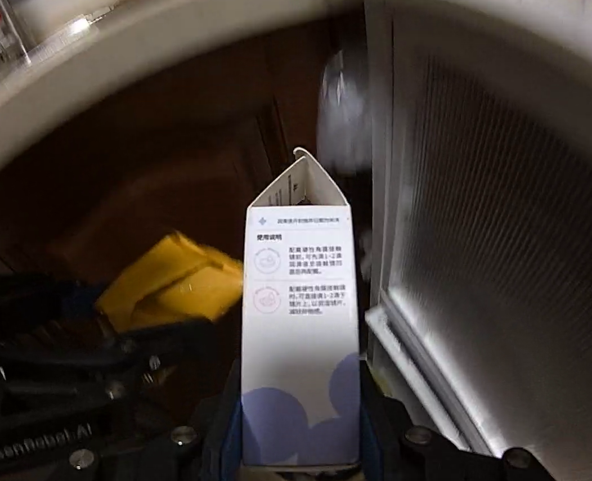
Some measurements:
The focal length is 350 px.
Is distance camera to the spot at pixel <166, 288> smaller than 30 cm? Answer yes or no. yes
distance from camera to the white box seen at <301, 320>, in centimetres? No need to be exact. around 10 cm
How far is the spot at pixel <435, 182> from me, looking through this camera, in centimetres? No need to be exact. around 22 cm
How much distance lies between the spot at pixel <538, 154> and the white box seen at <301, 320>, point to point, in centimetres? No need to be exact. around 12 cm
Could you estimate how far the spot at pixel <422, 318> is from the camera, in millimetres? around 326 mm
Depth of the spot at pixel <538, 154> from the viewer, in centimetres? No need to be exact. around 12 cm
